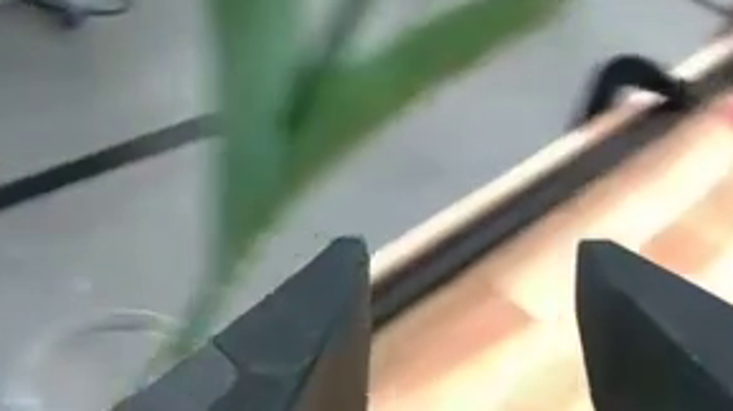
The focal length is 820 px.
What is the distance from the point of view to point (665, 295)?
3.38 inches

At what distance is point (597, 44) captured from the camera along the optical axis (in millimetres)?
2559

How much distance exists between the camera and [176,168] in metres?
1.83

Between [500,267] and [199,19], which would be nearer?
[500,267]

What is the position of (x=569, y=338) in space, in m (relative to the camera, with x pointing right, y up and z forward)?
(0.111, -0.072, 0.452)

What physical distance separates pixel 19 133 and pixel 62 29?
46.2 cm

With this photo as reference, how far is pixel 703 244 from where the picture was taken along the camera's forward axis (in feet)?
1.74

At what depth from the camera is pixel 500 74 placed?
2.34 metres

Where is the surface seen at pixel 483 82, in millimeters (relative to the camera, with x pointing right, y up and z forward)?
(331, 348, 2290)

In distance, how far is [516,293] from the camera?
47.1 cm

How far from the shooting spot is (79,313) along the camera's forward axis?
1.50m

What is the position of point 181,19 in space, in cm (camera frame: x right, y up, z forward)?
(-51.9, 52.7, 230.1)

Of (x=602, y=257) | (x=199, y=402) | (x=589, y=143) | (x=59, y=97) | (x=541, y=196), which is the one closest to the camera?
(x=199, y=402)

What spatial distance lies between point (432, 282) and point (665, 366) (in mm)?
380

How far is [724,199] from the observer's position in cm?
57.1

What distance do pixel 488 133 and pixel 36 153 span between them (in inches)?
42.26

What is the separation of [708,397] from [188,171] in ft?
5.92

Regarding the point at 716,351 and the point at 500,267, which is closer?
the point at 716,351

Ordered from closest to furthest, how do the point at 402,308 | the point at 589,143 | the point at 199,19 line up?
the point at 402,308 < the point at 589,143 < the point at 199,19

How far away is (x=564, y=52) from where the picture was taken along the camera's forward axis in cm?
250.1

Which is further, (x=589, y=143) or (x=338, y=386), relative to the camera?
(x=589, y=143)

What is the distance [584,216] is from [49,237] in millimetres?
1327

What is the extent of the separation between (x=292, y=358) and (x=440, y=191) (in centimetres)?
184.8
